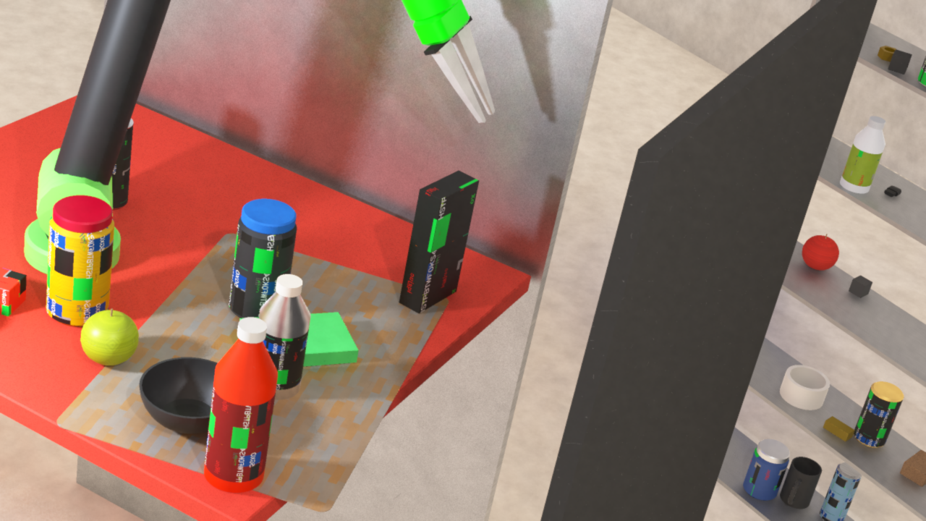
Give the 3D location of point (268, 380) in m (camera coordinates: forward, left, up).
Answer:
(1.608, 0.208, -0.128)

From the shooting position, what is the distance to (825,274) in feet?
10.124

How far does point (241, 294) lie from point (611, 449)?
2.134ft

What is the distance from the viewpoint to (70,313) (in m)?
1.865

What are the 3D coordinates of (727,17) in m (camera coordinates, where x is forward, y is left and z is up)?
(5.262, -0.922, 0.848)

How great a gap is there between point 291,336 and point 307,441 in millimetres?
124

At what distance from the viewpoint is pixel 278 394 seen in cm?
182.1

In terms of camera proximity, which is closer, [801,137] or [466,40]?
[801,137]

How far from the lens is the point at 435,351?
6.483 feet

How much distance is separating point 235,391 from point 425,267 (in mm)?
471

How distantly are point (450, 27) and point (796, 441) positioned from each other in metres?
1.841

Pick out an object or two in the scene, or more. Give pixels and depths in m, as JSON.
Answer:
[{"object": "bowl", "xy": [179, 393], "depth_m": 1.787}, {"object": "jar", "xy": [79, 259], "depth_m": 1.826}]

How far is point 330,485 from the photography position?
170.6 centimetres

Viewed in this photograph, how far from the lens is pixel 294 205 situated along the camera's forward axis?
224.0cm

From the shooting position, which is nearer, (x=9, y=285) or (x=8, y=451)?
(x=9, y=285)

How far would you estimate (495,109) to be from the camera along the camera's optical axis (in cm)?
213.1

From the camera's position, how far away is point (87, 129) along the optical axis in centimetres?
188.9

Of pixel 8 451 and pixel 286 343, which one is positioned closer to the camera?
pixel 286 343
